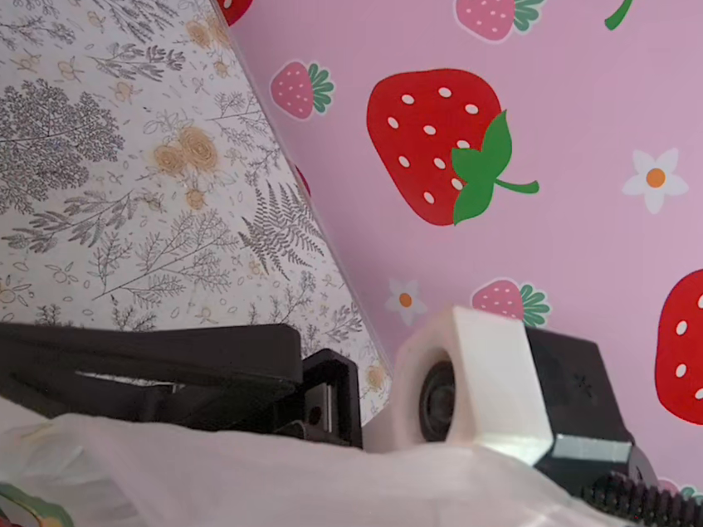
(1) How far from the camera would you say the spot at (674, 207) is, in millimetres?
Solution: 524
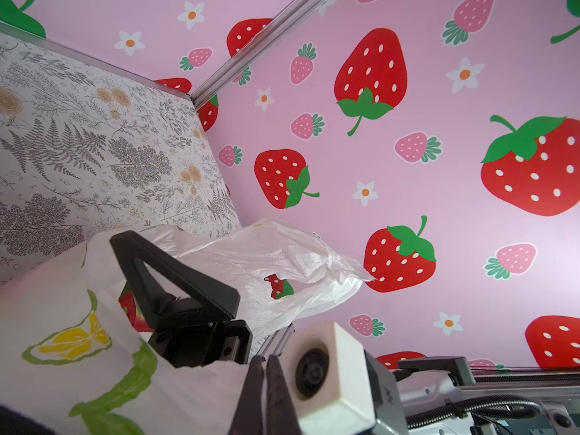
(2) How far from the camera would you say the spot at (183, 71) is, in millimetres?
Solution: 677
